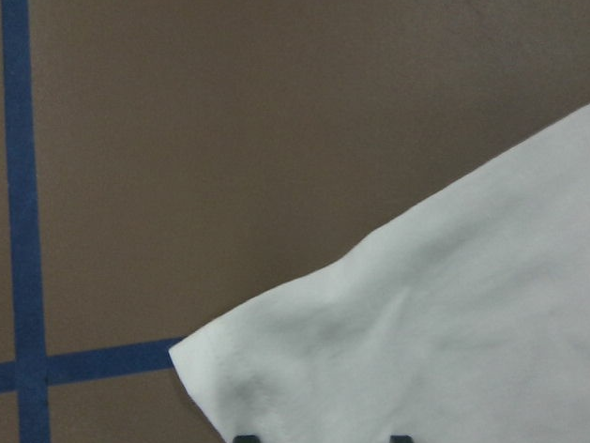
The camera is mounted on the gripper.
**i need the depth for pixel (x=483, y=235)
[cm] Number only.**
16.5

**Say how far pixel (x=353, y=403) is from pixel (x=389, y=53). [cm] Number only.**
13.4

**What's the distance from my viewpoint to pixel (x=353, y=403), in cm? Number only.**
15.0

**Pixel (x=196, y=16) is how far from the camera, in cm? Number only.**
17.1

**Which is the more faraway one, pixel (x=515, y=64) or pixel (x=310, y=390)?**
pixel (x=515, y=64)

**At what distance from the camera does pixel (x=389, y=53) appear, in cm? Number only.**
17.5

